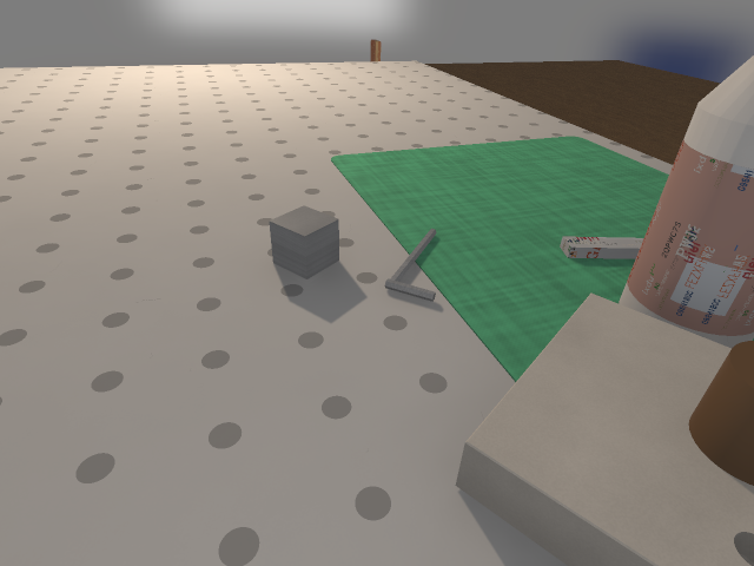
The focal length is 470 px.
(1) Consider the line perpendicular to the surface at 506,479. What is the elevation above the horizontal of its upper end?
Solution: roughly 0 deg
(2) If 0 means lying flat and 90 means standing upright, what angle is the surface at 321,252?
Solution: roughly 90 deg
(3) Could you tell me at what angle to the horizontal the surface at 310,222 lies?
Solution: roughly 0 deg
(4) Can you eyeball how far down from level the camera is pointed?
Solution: roughly 34 deg
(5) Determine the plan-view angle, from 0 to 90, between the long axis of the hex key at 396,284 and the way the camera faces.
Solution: roughly 23 deg
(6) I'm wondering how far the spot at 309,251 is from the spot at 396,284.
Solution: roughly 5.4 cm
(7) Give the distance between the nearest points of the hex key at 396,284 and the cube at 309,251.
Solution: roughly 3.9 cm
